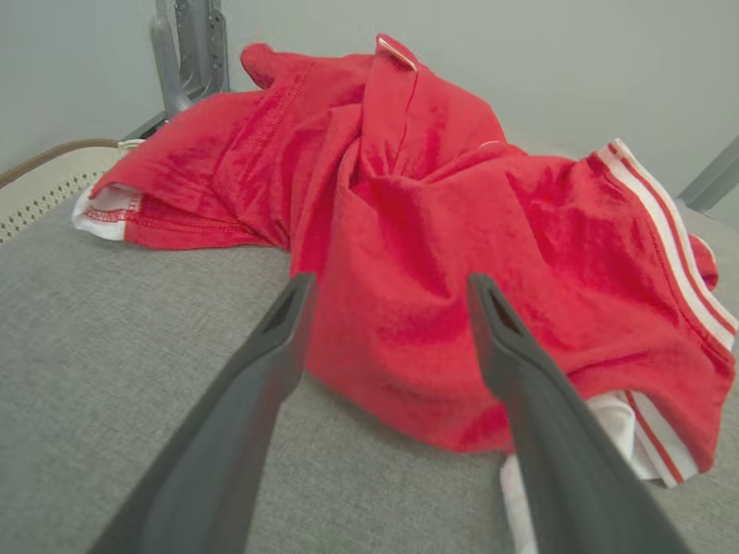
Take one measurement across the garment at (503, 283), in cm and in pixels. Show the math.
True size ≈ 32.8 cm
Edge pixels: (162, 129), (730, 385)
Size in pixels = √((730 − 162)² + (385 − 129)²) = 623 px
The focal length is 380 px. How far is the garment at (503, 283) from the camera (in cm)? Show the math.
Depth = focal length × true size / size in pixels = 380 × 32.8 / 623 = 20.0 cm
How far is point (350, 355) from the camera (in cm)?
14.4
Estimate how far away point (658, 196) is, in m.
0.207
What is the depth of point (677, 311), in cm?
19.1
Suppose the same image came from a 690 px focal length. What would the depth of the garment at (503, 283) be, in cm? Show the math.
Depth = focal length × true size / size in pixels = 690 × 32.8 / 623 = 36.3 cm
